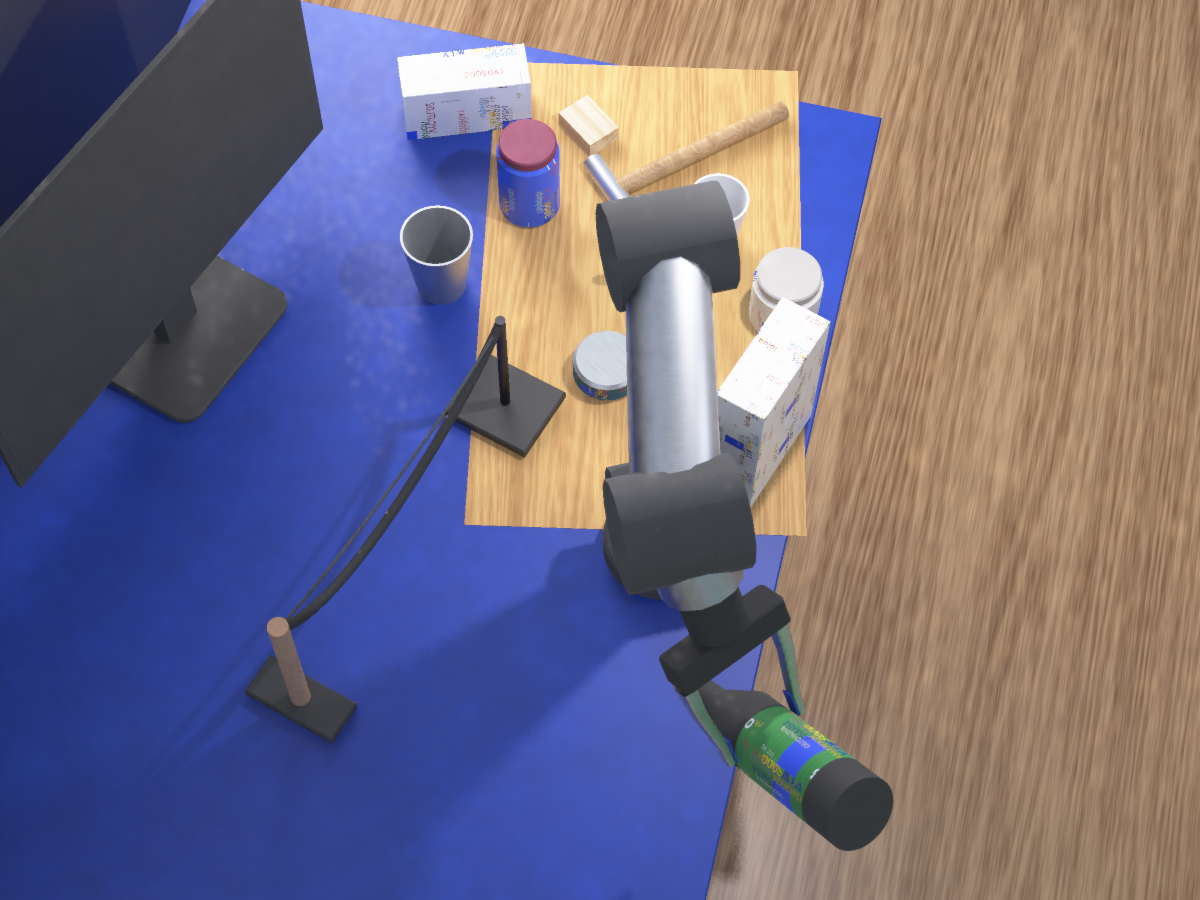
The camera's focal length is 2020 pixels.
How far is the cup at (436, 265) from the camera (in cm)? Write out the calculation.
Physical span ≈ 12.2 cm
Edge pixels: (436, 206), (436, 303)
Apparent span = 303 - 206 = 97 px
Distance = focal length * physical span / apparent span = 2020 * 12.2 / 97 = 254.1 cm
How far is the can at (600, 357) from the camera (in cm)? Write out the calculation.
Physical span ≈ 8.7 cm
Edge pixels: (600, 331), (600, 399)
Apparent span = 399 - 331 = 68 px
Distance = focal length * physical span / apparent span = 2020 * 8.7 / 68 = 258.4 cm
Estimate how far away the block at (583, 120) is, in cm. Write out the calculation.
Physical span ≈ 7.4 cm
Edge pixels: (570, 106), (607, 145)
Apparent span = sqrt((607 - 570)^2 + (145 - 106)^2) = 54 px
Distance = focal length * physical span / apparent span = 2020 * 7.4 / 54 = 276.8 cm
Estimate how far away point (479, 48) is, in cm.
263.2
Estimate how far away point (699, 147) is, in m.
2.64
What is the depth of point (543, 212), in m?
2.58
